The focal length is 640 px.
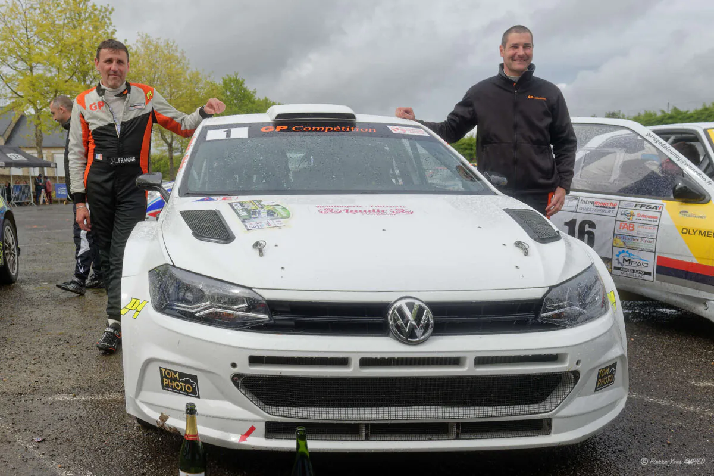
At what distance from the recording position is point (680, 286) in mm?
4547

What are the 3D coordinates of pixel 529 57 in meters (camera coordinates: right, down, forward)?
(1.18, -1.23, 4.39)

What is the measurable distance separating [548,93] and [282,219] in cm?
259

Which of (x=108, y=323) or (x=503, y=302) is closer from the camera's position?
(x=503, y=302)

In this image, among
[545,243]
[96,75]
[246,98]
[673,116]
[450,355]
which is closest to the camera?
[450,355]

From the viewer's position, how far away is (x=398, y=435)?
2207mm

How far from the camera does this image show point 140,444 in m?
2.81

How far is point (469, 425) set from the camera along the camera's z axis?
7.32 feet

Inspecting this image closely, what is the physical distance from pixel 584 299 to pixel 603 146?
11.1 ft

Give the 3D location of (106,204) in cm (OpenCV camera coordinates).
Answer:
(-174, -23, 447)

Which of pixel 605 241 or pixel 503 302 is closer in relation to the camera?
pixel 503 302

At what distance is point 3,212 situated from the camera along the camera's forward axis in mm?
6992

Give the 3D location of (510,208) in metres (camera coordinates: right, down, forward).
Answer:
(0.73, -0.14, 3.06)

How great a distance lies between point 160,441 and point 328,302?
48.0 inches

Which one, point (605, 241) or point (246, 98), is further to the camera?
point (246, 98)

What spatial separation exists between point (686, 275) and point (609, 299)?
2.36 m

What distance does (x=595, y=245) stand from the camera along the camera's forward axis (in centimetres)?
510

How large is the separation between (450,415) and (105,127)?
130 inches

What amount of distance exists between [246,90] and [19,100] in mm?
20483

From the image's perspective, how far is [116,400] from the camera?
3.39 meters

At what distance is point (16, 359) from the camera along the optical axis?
4.20m

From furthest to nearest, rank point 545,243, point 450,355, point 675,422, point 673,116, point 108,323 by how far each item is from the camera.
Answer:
point 673,116 → point 108,323 → point 675,422 → point 545,243 → point 450,355

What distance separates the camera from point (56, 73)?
30.9m
